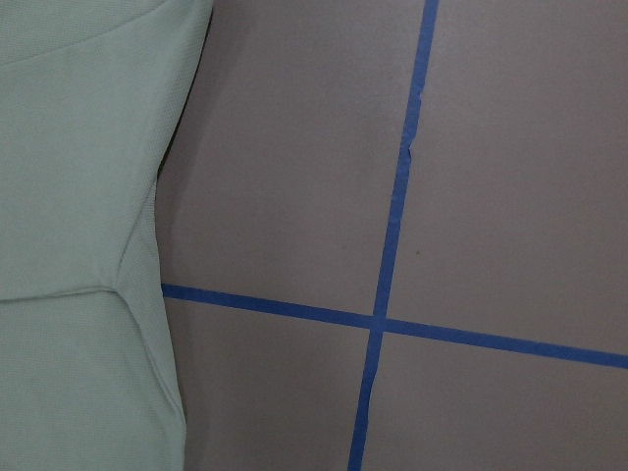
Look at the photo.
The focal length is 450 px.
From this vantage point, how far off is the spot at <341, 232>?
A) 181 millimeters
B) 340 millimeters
B
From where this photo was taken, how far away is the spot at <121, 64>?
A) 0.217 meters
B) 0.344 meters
B
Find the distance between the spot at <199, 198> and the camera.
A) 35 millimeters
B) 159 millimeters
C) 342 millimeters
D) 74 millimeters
C
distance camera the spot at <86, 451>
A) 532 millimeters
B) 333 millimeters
B
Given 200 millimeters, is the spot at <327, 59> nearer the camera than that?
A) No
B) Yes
A
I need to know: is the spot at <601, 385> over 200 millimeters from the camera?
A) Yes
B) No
A
